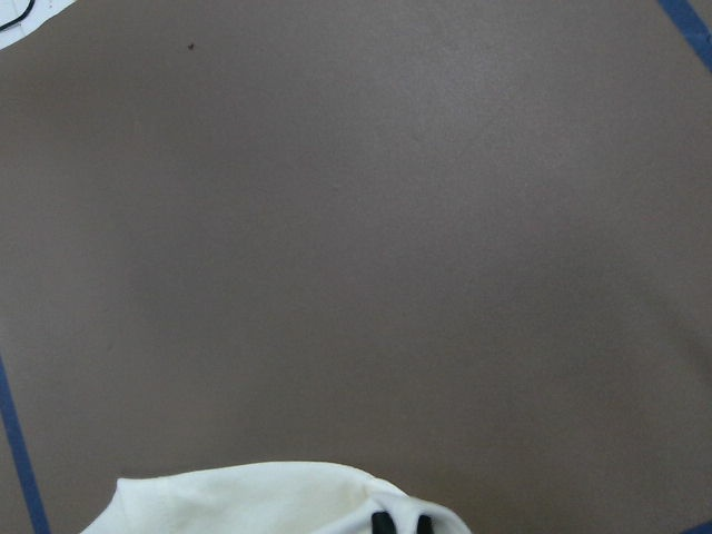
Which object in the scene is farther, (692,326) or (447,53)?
(447,53)

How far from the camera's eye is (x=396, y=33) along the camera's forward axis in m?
0.266

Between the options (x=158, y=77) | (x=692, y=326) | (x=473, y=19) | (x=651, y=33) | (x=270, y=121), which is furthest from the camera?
(x=158, y=77)

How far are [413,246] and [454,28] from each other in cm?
11.3

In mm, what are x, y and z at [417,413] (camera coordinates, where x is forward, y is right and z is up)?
(234, 27, -67)

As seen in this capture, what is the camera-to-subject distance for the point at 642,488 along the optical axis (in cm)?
20.7

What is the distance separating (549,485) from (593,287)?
0.086 meters

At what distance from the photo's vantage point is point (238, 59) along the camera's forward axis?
28.8cm

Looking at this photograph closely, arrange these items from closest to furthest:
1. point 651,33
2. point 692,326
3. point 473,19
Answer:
point 692,326 < point 651,33 < point 473,19

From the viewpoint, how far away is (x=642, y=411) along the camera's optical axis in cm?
21.1

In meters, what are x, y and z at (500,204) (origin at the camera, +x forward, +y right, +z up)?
(0.239, 0.066, 0.028)

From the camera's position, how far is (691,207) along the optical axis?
0.715 feet

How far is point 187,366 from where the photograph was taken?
268 mm

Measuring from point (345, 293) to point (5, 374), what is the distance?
0.210 meters

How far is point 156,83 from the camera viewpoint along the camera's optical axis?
0.986 ft

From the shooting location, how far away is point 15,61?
333mm

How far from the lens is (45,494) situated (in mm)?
278

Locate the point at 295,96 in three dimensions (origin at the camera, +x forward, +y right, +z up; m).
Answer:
(0.276, -0.033, 0.091)

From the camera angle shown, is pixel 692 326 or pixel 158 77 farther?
pixel 158 77

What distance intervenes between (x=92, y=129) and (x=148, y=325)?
4.97 inches

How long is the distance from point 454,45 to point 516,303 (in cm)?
13.2

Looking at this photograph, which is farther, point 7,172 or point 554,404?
point 7,172

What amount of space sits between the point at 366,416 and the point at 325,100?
16.2cm
